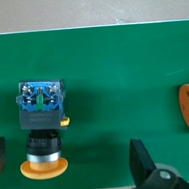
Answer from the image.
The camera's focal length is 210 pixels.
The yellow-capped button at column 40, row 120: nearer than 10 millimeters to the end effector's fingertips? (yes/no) No.
